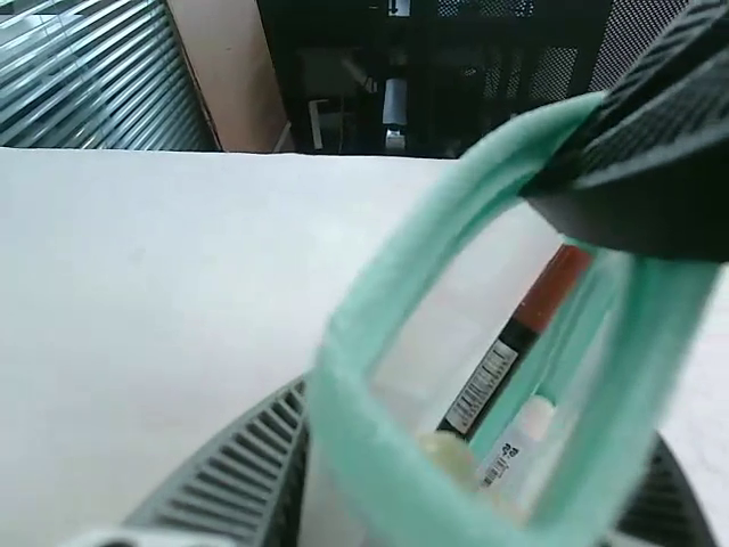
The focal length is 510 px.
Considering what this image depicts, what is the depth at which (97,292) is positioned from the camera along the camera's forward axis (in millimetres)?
386

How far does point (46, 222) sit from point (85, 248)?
2.77 inches

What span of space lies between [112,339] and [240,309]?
0.087m

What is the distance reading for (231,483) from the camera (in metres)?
0.088

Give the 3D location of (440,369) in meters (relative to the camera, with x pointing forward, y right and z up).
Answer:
(0.291, 0.043, -0.050)

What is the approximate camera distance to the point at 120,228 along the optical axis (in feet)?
1.456

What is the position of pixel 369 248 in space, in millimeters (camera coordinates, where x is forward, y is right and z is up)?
(388, 4, 24)

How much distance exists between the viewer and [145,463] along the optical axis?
27.9cm

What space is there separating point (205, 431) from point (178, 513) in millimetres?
222

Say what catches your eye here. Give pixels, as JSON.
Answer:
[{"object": "white labelled pen", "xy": [518, 440]}]

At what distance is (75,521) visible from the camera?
10.17 inches

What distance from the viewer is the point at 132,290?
383 mm

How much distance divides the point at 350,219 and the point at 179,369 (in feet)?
0.579

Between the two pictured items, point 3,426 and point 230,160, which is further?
point 230,160

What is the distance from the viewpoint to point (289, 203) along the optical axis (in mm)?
444

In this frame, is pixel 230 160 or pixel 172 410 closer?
pixel 172 410

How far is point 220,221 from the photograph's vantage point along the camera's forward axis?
17.14 inches
